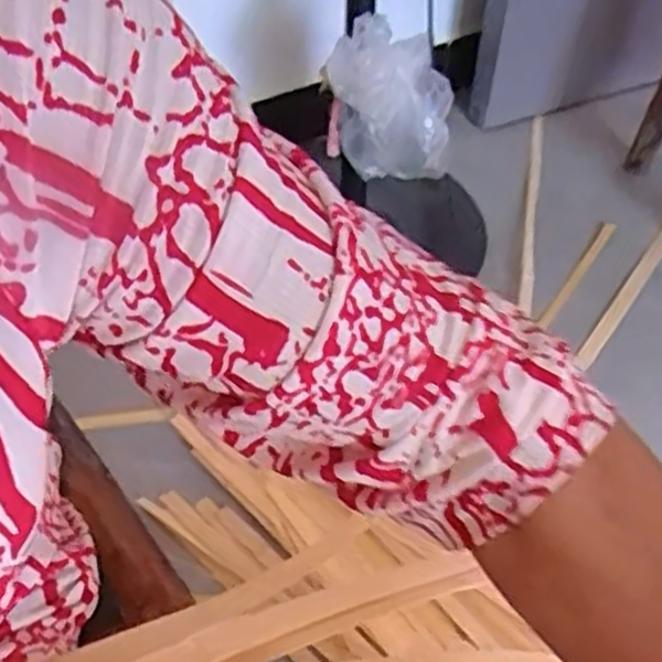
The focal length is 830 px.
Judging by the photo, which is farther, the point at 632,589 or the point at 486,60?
the point at 486,60

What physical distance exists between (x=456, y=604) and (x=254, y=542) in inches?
8.61

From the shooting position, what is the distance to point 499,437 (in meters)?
0.264

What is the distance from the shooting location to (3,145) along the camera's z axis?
188 mm

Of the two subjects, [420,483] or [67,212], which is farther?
[420,483]

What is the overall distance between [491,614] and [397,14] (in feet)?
2.192

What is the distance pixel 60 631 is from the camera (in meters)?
0.353

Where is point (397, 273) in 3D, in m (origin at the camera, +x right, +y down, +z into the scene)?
(0.021, -0.018, 0.258)

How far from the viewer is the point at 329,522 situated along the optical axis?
87.1 centimetres

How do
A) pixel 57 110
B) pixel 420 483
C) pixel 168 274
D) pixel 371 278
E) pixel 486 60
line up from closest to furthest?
pixel 57 110 < pixel 168 274 < pixel 371 278 < pixel 420 483 < pixel 486 60

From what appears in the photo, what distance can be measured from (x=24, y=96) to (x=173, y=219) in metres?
0.046

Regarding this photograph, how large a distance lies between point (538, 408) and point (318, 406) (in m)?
0.072

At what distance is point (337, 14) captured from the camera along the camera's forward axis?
973 millimetres

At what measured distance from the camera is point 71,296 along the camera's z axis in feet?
0.711

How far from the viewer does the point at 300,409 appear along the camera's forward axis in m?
0.253

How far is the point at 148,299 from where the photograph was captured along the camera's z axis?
0.222 meters

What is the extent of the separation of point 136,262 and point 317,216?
55mm

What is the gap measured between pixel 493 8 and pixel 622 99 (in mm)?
451

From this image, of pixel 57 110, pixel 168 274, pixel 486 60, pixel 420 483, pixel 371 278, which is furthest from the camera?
pixel 486 60

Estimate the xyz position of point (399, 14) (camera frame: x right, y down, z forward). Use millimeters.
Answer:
(80, -364, 970)

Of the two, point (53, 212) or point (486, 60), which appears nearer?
point (53, 212)

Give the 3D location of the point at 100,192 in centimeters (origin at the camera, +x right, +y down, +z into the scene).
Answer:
(-5.6, -3.3, 20.4)

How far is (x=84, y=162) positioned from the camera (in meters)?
0.200
